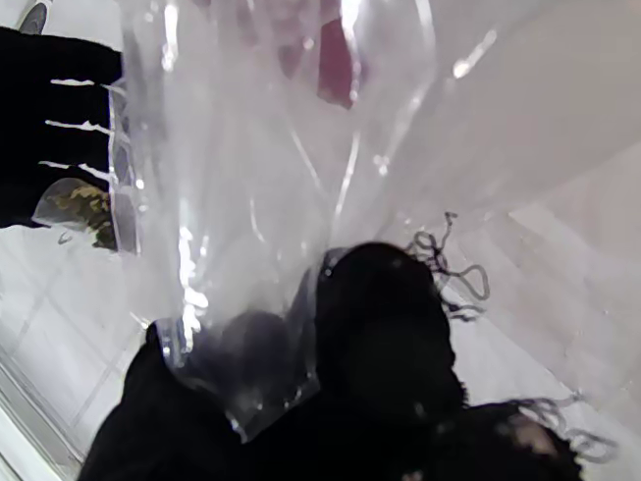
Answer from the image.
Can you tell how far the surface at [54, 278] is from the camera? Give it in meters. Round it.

0.59 meters

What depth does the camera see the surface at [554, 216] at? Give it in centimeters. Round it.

43 centimeters

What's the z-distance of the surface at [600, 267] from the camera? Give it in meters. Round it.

0.42 meters

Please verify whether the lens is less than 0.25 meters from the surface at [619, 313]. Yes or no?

No

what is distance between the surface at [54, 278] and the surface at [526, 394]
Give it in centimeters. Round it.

50 centimeters

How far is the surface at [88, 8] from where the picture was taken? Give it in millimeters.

570 millimeters

